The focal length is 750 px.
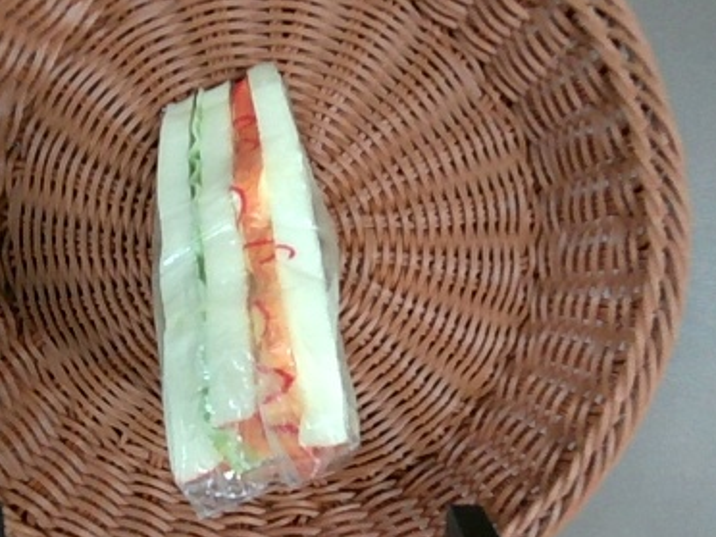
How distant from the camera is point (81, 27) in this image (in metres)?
0.28

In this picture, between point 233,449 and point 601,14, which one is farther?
point 601,14

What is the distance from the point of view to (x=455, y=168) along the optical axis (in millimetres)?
295

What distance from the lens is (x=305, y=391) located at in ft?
0.64

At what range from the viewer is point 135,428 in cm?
30.1

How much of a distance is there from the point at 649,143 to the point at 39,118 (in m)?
0.22

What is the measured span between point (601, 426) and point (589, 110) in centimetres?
11.1

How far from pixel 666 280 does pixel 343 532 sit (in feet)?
0.51

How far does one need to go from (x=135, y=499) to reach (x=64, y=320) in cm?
7.9

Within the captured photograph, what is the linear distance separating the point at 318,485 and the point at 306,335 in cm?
13.3

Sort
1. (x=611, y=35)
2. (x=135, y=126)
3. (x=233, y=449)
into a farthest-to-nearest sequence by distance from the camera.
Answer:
(x=135, y=126)
(x=611, y=35)
(x=233, y=449)

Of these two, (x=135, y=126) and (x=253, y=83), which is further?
(x=135, y=126)

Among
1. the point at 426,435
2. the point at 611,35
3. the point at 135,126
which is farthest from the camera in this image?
the point at 426,435

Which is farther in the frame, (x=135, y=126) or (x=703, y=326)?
(x=703, y=326)

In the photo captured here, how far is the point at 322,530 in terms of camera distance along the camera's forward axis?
11.87 inches

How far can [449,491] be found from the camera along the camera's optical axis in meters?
0.30

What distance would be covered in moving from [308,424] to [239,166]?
0.09 metres

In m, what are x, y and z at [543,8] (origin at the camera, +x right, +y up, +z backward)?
(0.063, 0.089, -0.263)

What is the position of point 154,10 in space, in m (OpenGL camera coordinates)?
(-0.079, 0.100, -0.283)

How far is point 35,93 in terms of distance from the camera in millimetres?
283

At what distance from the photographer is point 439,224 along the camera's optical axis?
295 millimetres

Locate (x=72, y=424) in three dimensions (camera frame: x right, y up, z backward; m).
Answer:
(-0.119, -0.065, -0.299)

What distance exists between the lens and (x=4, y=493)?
26.5 centimetres
